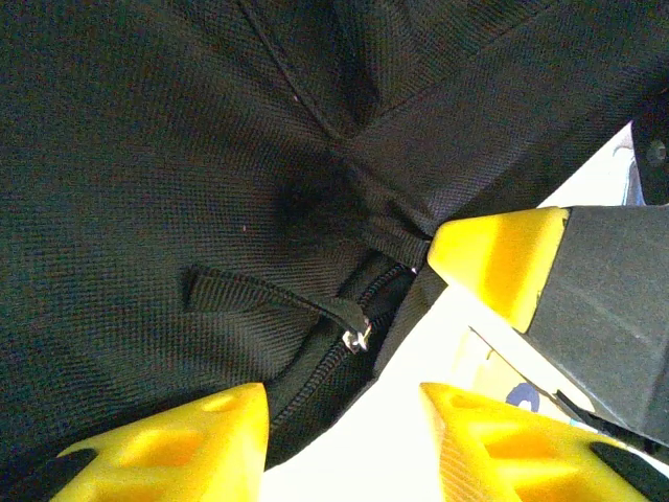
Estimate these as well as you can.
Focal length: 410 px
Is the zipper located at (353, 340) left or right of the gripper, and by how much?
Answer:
0.003 m right
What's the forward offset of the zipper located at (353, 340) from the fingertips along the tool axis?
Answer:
around 0.021 m
